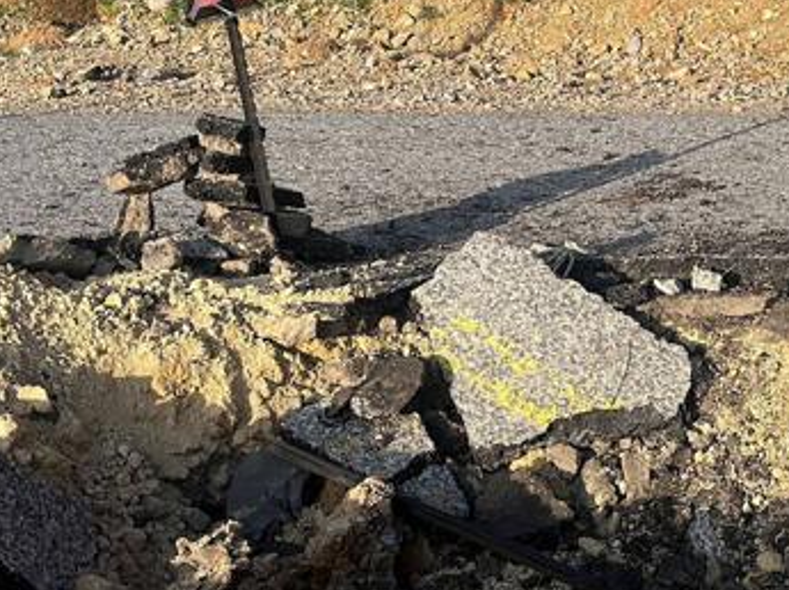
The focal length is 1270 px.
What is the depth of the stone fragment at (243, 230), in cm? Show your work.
Edges: (201, 224), (277, 237)
Real span ≈ 40.1 cm
Span in the image = √((277 − 201)² + (237 − 224)²) = 77 px
Depth = focal length × real span / span in the image = 1270 × 40.1 / 77 = 661.4 cm
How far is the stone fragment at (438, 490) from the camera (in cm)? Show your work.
Edges: (400, 484), (469, 513)
Real span ≈ 32.5 cm
Span in the image = √((469 − 400)² + (513 − 484)²) = 75 px
Depth = focal length × real span / span in the image = 1270 × 32.5 / 75 = 550.3 cm
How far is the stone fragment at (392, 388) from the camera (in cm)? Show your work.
Edges: (355, 388), (421, 387)
Real span ≈ 29.6 cm
Span in the image = √((421 − 355)² + (388 − 387)²) = 66 px
Depth = focal length × real span / span in the image = 1270 × 29.6 / 66 = 569.6 cm
